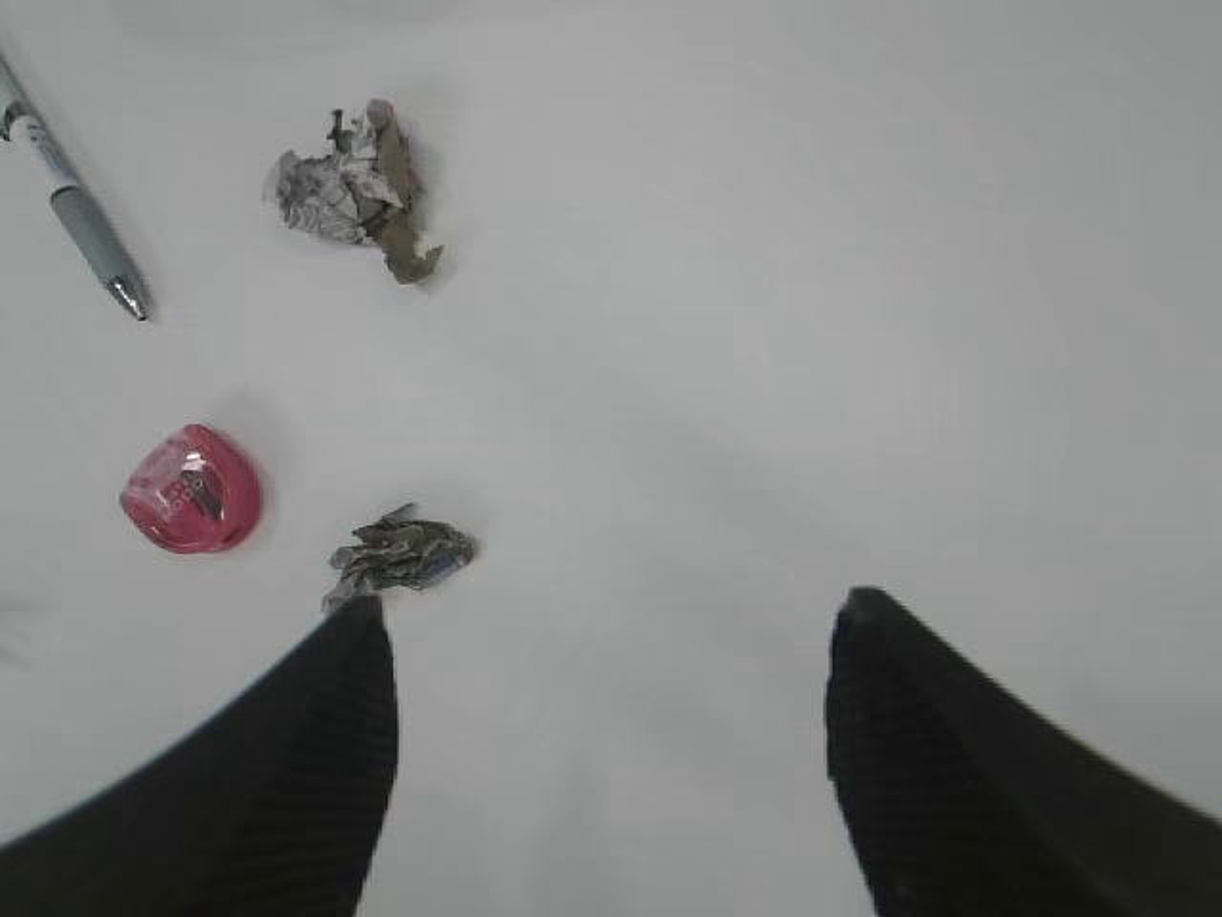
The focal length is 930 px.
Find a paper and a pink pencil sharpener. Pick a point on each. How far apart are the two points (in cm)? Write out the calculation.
Paper: pixel (350, 195), depth ≈ 32.5 cm
Pink pencil sharpener: pixel (193, 497), depth ≈ 31.0 cm
Offset across the image ≈ 11.3 cm
Depth offset = 32.5 - 31.0 = 1.5 cm
Straight-line distance = √(offset across the image² + depth offset²) = √(11.3² + 1.5²) = 11.4 cm
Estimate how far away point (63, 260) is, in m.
0.341
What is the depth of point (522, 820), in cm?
30.5
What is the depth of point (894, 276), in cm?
31.0
